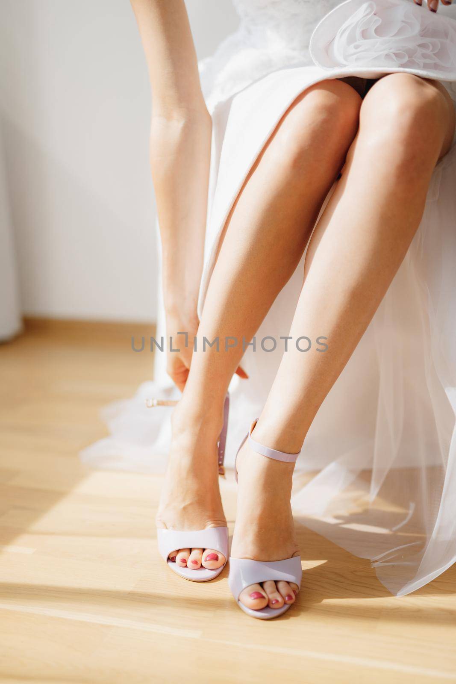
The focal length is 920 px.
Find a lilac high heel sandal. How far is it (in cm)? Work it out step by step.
Pixel: (264, 568)
Endpoints: (256, 420), (261, 619)
Size in the image = √((261 − 256)² + (619 − 420)²) = 199 px
True size ≈ 22.5 cm
Depth = focal length × true size / size in the image = 920 × 22.5 / 199 = 104.0 cm
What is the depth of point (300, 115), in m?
1.059
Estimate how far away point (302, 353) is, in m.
1.022
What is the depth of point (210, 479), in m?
1.147
